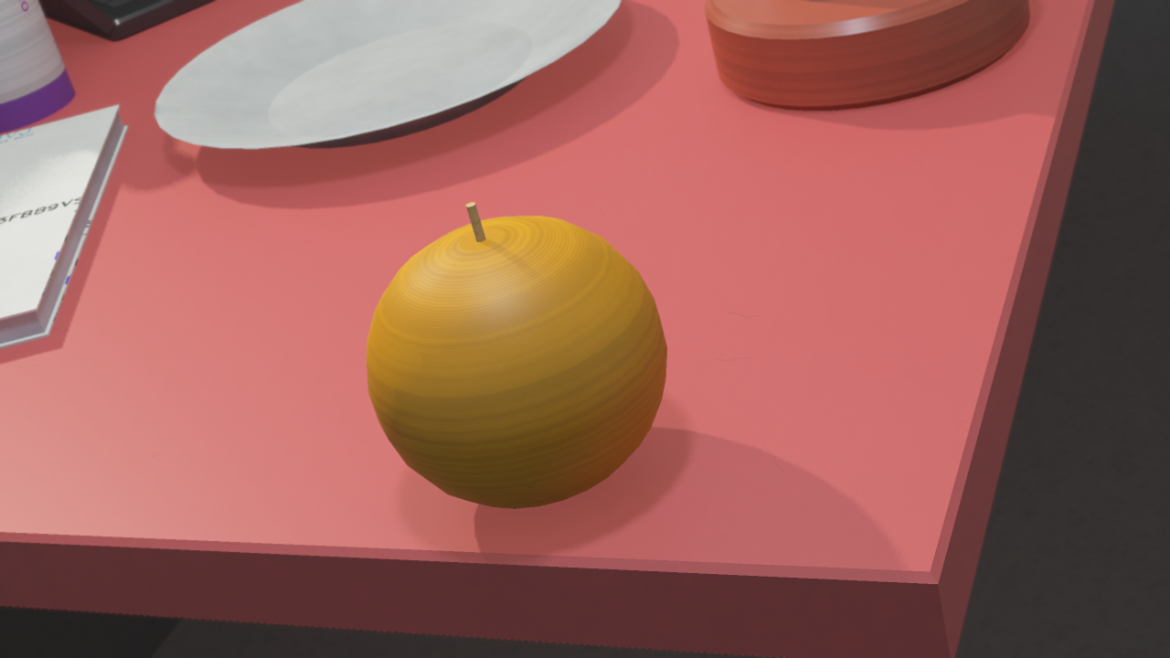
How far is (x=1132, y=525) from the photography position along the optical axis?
1311 millimetres

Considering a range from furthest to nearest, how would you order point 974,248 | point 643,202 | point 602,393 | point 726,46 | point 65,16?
point 65,16
point 726,46
point 643,202
point 974,248
point 602,393

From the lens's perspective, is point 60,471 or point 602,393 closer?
point 602,393

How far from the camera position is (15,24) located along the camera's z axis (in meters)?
0.828

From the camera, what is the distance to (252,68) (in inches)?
31.45

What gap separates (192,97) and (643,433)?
409mm

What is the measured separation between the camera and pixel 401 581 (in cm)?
44.8

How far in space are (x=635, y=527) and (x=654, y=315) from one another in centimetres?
5.5

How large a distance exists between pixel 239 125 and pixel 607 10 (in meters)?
0.171

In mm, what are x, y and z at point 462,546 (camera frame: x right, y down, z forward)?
(-32, 57, 438)

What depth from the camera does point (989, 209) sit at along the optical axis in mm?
530

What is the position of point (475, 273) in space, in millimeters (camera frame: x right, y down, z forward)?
(-27, -14, 412)

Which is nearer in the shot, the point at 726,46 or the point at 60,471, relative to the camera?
the point at 60,471

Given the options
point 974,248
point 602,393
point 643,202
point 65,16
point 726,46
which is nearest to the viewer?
point 602,393

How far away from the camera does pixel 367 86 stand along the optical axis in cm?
76.2

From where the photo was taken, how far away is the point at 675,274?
0.542 metres

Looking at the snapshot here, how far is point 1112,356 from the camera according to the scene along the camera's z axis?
4.974ft

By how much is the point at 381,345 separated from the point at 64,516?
0.464 feet

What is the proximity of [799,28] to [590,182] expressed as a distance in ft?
0.312

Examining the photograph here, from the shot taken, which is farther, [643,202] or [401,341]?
[643,202]

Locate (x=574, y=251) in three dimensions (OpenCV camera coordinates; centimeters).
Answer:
(-0.3, -1.9, 42.0)

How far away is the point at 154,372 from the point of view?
0.569 meters

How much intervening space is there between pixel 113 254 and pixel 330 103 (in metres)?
0.133
